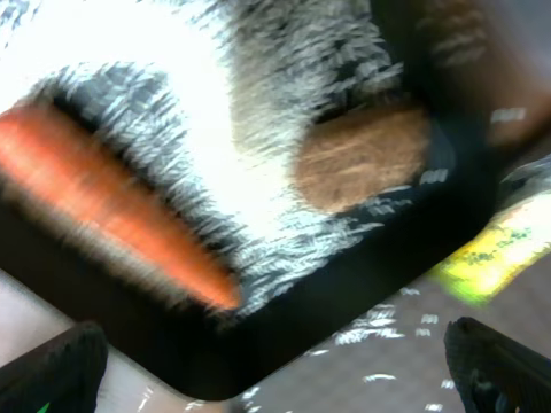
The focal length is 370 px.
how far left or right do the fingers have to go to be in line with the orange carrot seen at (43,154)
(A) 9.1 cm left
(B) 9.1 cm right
(A)
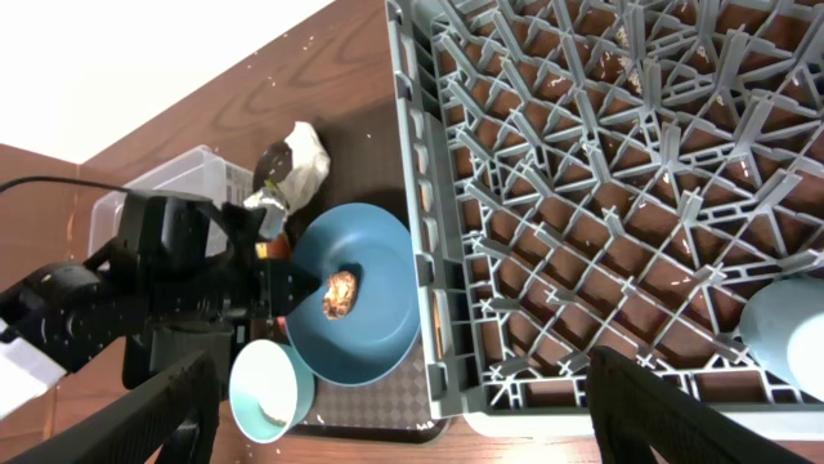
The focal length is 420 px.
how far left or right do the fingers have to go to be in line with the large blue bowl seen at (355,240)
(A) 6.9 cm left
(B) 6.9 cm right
(A)
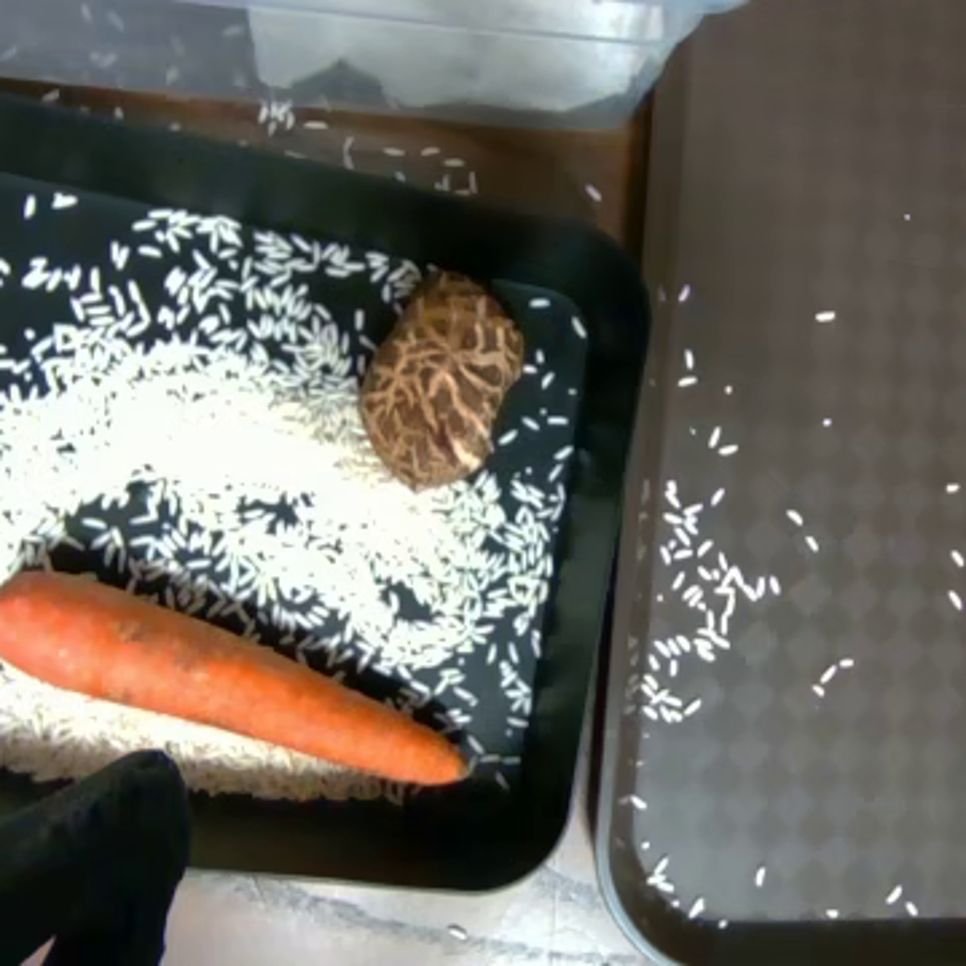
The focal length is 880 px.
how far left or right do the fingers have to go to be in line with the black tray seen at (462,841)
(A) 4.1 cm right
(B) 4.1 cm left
(B)
